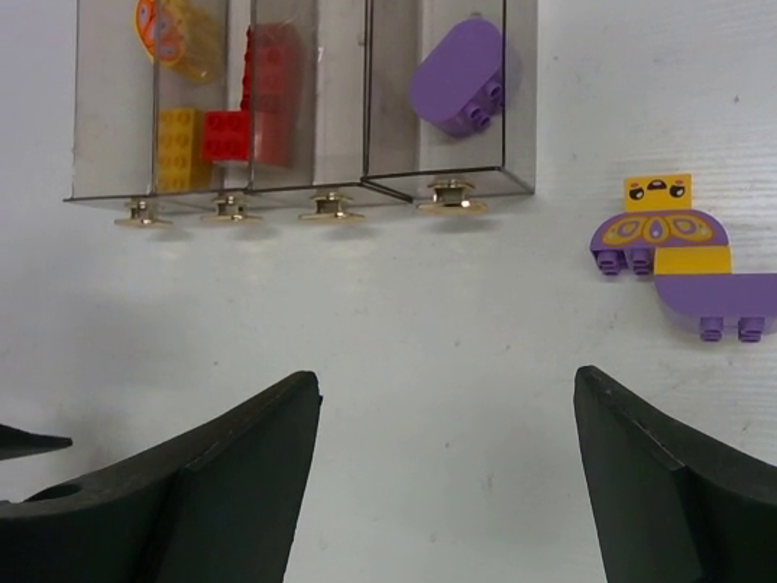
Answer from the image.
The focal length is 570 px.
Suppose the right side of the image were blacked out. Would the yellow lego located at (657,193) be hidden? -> yes
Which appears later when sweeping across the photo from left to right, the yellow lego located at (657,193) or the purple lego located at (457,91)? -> the yellow lego
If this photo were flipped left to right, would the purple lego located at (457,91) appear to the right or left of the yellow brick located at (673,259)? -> right
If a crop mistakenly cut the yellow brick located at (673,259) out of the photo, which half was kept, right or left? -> left
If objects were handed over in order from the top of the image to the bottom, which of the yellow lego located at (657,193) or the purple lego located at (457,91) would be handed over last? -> the yellow lego
